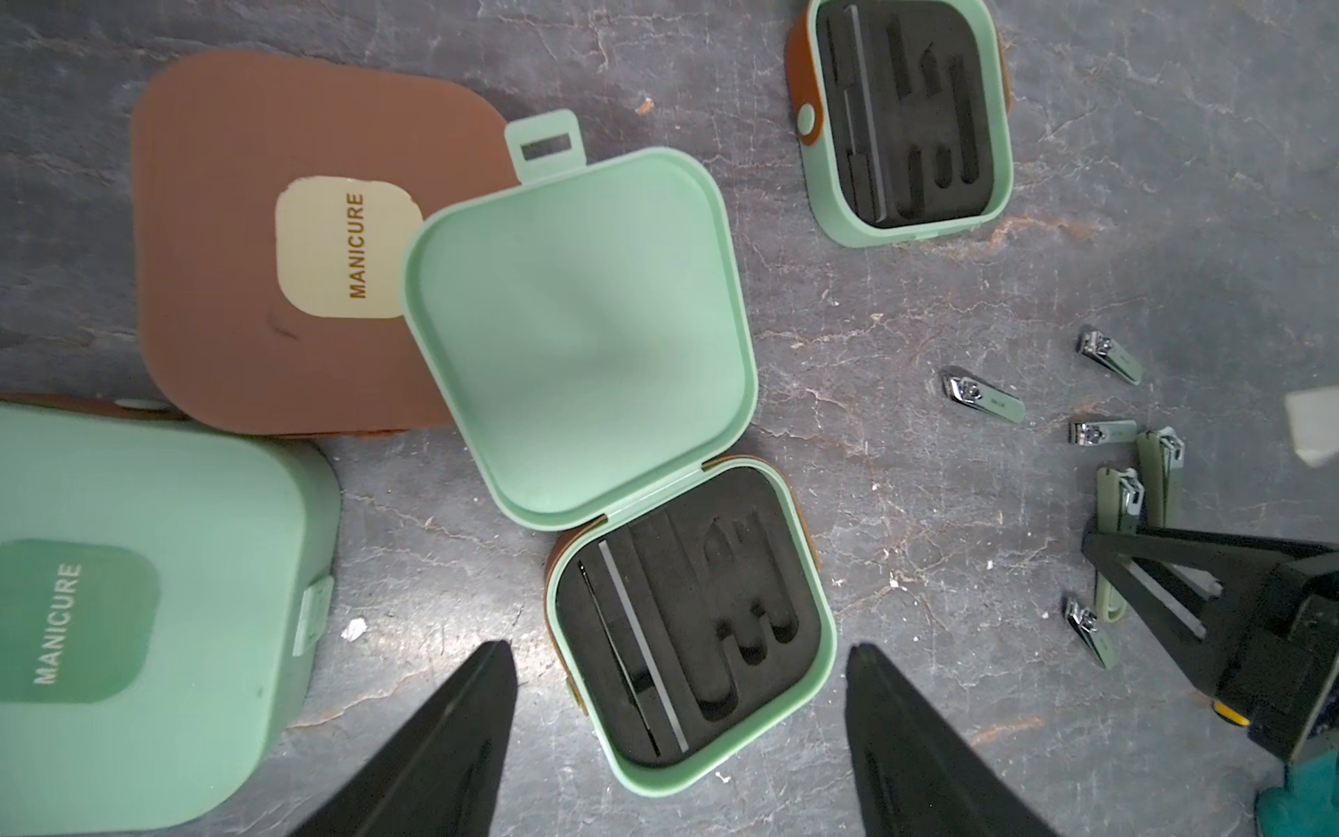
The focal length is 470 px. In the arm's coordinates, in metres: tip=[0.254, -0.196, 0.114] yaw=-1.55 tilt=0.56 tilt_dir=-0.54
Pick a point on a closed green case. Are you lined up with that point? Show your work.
Closed green case: at (187, 508)
Spot straight below the gripper: (600, 544)
Error right in the picture ≈ -0.120 m
Error up in the picture ≈ 0.024 m
Picture right, in the arm's axes = (cos(yaw), sin(yaw)) = (cos(-1.55), sin(-1.55)) = (0.021, -1.000)
Picture up, in the arm's axes = (-sin(yaw), cos(yaw)) = (1.000, 0.021)
Move = error right · picture right + error up · picture up = -0.120 · (0.021, -1.000) + 0.024 · (1.000, 0.021) = (0.021, 0.121) m
Target = tip + move = (0.254, -0.196) + (0.021, 0.121) = (0.275, -0.075) m
Distance to move = √(0.021² + 0.121²) = 0.123 m
Lined up (within 0.02 m)? 0.123 ≥ 0.02, so no
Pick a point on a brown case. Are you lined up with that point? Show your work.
Brown case: at (238, 167)
Spot straight below the gripper: (600, 544)
Error right in the picture ≈ -0.108 m
Error up in the picture ≈ 0.116 m
Picture right, in the arm's axes = (cos(yaw), sin(yaw)) = (cos(-1.55), sin(-1.55)) = (0.021, -1.000)
Picture up, in the arm's axes = (-sin(yaw), cos(yaw)) = (1.000, 0.021)
Move = error right · picture right + error up · picture up = -0.108 · (0.021, -1.000) + 0.116 · (1.000, 0.021) = (0.114, 0.110) m
Target = tip + move = (0.254, -0.196) + (0.114, 0.110) = (0.368, -0.086) m
Distance to move = √(0.114² + 0.110²) = 0.158 m
Lined up (within 0.02 m)? 0.158 ≥ 0.02, so no
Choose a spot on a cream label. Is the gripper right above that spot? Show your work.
Cream label: at (349, 247)
Spot straight below the gripper: (600, 544)
Error right in the picture ≈ -0.079 m
Error up in the picture ≈ 0.097 m
Picture right, in the arm's axes = (cos(yaw), sin(yaw)) = (cos(-1.55), sin(-1.55)) = (0.021, -1.000)
Picture up, in the arm's axes = (-sin(yaw), cos(yaw)) = (1.000, 0.021)
Move = error right · picture right + error up · picture up = -0.079 · (0.021, -1.000) + 0.097 · (1.000, 0.021) = (0.095, 0.081) m
Target = tip + move = (0.254, -0.196) + (0.095, 0.081) = (0.349, -0.115) m
Distance to move = √(0.095² + 0.081²) = 0.125 m
Lined up (within 0.02 m)? 0.125 ≥ 0.02, so no
